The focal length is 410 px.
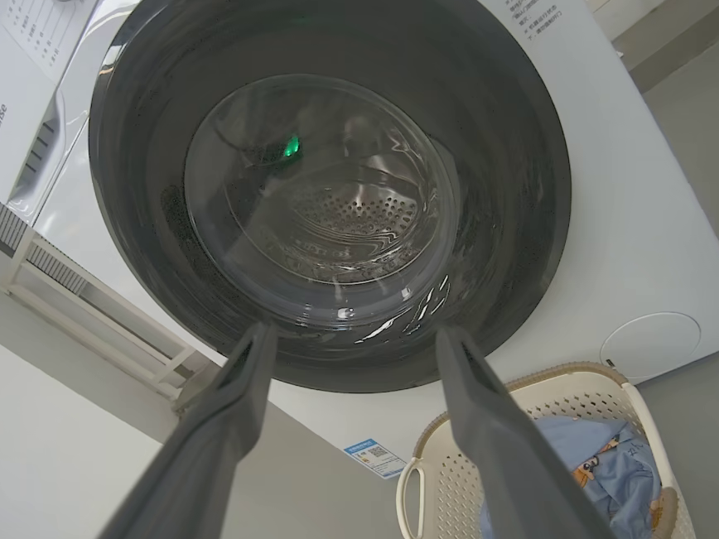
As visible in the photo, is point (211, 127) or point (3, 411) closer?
point (211, 127)

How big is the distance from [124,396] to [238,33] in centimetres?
164.4

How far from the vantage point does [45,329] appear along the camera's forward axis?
152.3cm

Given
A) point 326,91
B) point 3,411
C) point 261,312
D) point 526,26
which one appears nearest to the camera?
point 526,26

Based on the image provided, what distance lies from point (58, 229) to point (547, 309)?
0.577m

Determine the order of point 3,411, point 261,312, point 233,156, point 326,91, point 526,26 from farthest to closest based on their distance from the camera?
point 3,411
point 261,312
point 233,156
point 326,91
point 526,26

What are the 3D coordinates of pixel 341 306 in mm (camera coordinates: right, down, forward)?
(-23, 49, 524)

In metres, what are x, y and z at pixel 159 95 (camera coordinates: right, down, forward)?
(-0.177, -0.154, 0.352)

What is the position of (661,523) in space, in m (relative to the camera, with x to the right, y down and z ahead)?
(0.232, 0.195, 0.312)

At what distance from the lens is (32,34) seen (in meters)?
0.359

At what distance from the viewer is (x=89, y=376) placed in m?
1.474

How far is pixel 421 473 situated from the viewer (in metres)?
0.527

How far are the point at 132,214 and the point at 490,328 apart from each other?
39.8 cm

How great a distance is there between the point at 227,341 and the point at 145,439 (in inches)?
47.78

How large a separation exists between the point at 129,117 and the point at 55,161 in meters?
0.133

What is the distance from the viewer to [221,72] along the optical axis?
13.34 inches

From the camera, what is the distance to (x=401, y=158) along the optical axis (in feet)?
1.397

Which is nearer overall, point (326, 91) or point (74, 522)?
point (326, 91)

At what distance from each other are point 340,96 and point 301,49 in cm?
6.8

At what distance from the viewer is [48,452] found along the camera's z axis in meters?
1.302

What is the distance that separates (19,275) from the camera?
1.591 meters

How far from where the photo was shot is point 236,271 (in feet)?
1.637

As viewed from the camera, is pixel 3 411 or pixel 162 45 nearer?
pixel 162 45
